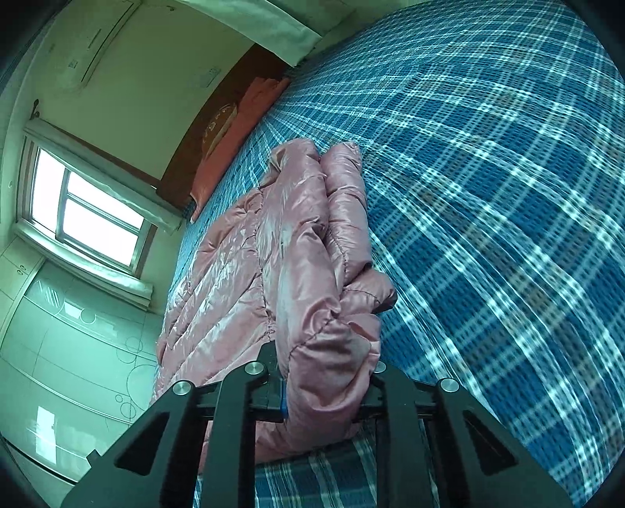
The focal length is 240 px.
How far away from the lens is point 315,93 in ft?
1.433

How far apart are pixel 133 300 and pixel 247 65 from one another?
7.568ft

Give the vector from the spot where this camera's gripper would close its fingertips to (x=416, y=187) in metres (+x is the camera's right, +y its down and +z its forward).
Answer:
(0.063, -0.084, 0.009)

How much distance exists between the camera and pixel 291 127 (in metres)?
0.437

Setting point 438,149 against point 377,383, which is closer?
point 377,383

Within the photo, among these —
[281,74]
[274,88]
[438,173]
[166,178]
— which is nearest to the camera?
[438,173]

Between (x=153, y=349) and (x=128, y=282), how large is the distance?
0.713m

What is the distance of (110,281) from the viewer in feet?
5.535

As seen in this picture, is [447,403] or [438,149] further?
[438,149]

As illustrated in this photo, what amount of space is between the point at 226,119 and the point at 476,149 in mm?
1359

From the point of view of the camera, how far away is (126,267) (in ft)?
6.403

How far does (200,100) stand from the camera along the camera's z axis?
1.287 meters

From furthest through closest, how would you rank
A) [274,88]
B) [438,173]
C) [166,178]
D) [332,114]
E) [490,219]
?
1. [166,178]
2. [274,88]
3. [332,114]
4. [438,173]
5. [490,219]

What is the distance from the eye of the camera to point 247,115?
1068 millimetres

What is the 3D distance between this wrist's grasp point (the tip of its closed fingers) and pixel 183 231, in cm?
205.1

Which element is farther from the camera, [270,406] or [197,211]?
[197,211]

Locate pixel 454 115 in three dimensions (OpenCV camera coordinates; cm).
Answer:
(10.1, -10.6, 12.9)

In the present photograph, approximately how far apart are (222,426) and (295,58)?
0.844 m

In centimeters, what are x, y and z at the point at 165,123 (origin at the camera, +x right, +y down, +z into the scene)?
(-111.3, -103.0, 130.7)

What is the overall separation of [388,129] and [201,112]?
66.70 inches

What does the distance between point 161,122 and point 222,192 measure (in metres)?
1.197

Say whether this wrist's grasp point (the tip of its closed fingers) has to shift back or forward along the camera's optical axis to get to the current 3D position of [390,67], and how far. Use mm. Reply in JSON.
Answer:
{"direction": "forward", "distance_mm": 102}

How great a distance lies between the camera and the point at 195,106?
1.302 m

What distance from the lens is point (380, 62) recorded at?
258 mm

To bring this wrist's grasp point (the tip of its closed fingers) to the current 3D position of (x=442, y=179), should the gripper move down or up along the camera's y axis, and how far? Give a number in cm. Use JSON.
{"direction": "up", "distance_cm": 8.6}

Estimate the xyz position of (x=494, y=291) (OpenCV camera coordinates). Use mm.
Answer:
(77, 13, 82)

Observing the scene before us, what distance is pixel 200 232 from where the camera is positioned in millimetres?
889
